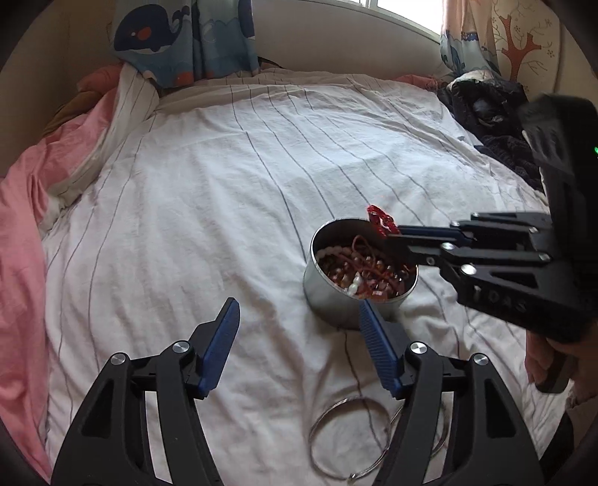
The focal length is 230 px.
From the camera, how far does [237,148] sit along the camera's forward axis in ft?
1.22

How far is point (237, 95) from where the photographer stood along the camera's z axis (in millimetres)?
551

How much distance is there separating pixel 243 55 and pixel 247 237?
2.569ft

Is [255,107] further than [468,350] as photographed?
Yes

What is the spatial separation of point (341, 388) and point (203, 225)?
0.658 ft

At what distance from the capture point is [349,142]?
1.392ft

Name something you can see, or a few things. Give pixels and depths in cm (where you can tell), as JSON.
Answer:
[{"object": "pink blanket", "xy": [22, 232]}, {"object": "bracelet", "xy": [379, 221]}, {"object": "round metal tin", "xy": [329, 295], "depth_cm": 16.7}, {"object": "striped white sheet", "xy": [224, 187], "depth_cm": 28.0}]

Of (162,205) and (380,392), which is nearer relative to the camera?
(380,392)

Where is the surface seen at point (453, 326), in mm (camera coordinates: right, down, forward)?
(157, 83, 182)

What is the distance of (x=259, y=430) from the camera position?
119mm

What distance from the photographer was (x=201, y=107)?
522mm

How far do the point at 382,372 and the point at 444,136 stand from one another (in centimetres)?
69.1

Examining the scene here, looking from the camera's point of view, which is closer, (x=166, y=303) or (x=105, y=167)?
(x=166, y=303)

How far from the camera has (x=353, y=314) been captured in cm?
16.6

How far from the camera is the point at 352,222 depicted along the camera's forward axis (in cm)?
21.8

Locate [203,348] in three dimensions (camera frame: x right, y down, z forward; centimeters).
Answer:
(-3.5, 3.9, 7.5)

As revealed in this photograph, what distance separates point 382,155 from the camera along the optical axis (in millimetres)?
377

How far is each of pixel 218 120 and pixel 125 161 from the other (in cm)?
23.7
